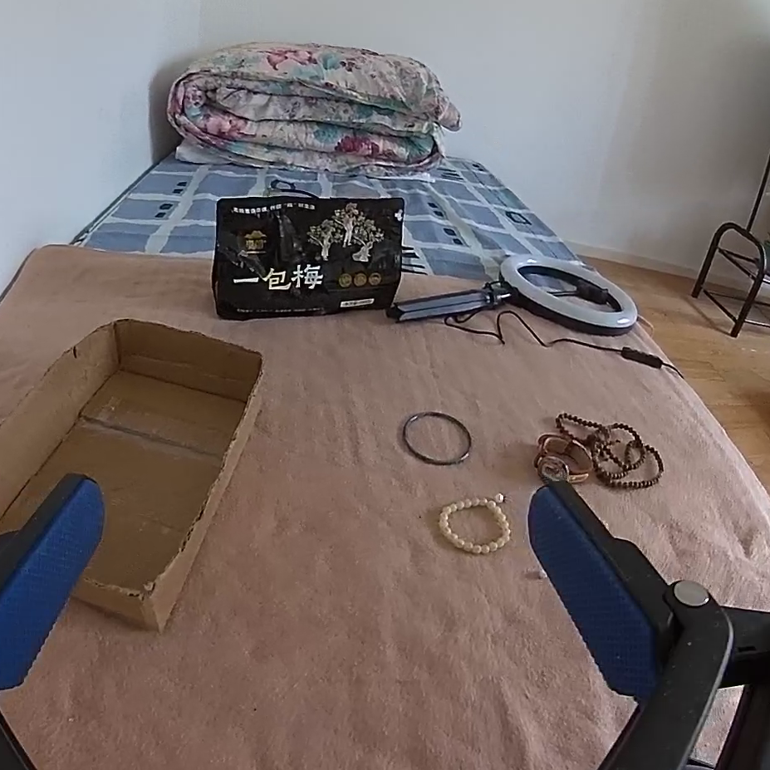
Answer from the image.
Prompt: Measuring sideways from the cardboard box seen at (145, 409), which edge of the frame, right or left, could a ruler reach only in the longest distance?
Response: Right.

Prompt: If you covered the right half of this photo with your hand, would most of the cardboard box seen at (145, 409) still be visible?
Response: Yes.

